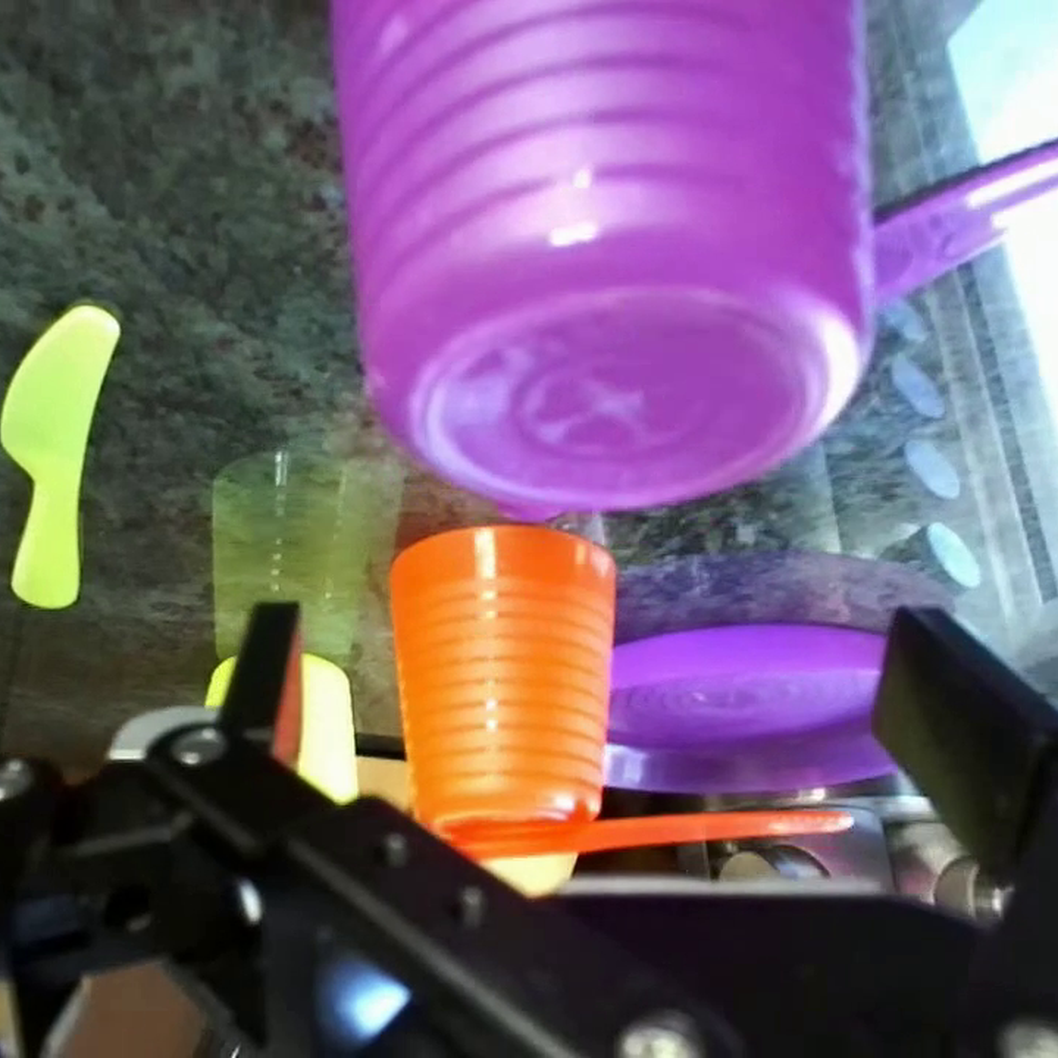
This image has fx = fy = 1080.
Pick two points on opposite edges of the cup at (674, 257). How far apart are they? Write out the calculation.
Physical size ≈ 5.7 cm
Opposite edges: (353, 257), (875, 257)
Size in pixels = 875 - 353 = 522 px
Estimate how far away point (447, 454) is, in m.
0.132
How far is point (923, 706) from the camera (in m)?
0.148
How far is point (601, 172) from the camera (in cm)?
10.4
